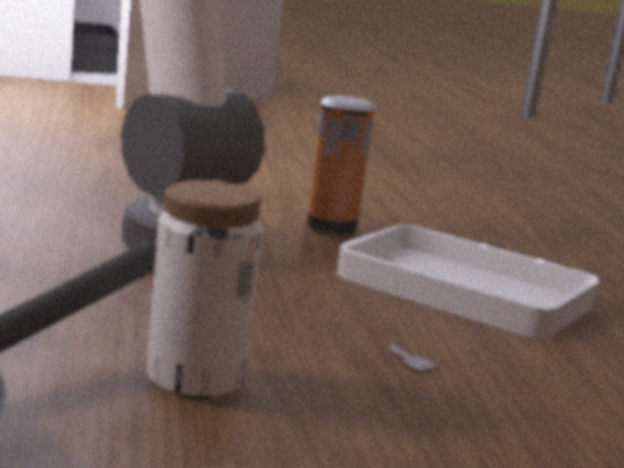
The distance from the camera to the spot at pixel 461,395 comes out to 736 millimeters.
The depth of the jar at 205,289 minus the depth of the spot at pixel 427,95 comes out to -1446 millimeters.
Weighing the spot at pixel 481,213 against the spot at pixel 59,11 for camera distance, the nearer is the spot at pixel 481,213.
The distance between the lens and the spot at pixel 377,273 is 929 millimeters.
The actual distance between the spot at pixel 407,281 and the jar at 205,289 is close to 305 millimeters.
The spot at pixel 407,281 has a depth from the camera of 915 millimeters.
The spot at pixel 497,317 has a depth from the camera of 876 millimeters.
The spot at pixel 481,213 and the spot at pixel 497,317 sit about 377 millimeters from each other.
